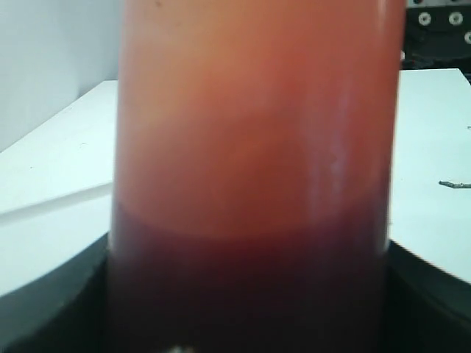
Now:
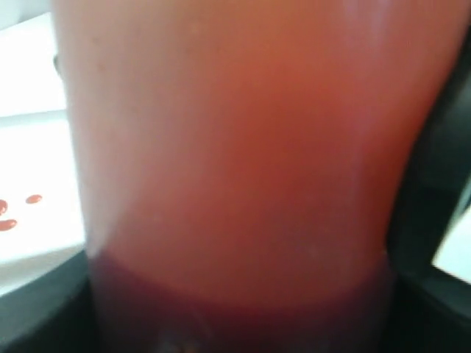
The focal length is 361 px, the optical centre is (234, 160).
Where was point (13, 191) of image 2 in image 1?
hidden
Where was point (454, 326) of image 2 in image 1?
on the gripper
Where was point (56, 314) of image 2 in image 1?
on the gripper
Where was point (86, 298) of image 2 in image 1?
on the gripper
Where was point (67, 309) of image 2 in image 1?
on the gripper
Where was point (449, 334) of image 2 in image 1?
on the gripper
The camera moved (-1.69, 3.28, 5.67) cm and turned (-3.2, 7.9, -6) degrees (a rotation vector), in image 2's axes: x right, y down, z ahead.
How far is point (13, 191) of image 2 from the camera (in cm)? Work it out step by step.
In image 1: hidden, so can't triangulate
Estimated depth ≈ 27.0 cm
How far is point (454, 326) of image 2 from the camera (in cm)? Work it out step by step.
In image 1: it moves with the camera, so can't triangulate
Estimated depth ≈ 6.8 cm
